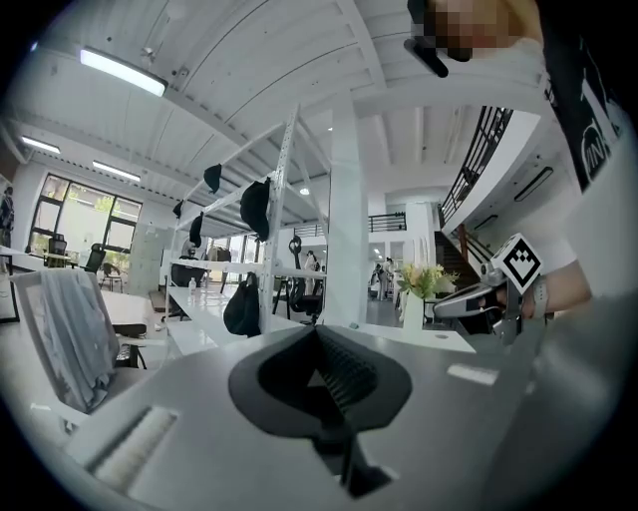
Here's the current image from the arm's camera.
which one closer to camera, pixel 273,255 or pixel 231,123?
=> The closer one is pixel 273,255.
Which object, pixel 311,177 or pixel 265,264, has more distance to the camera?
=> Pixel 311,177 is farther.
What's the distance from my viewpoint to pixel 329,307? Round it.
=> About 87 centimetres.
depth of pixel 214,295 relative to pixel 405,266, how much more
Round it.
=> by 116 centimetres
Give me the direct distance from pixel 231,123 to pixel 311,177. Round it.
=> I get 161 centimetres.
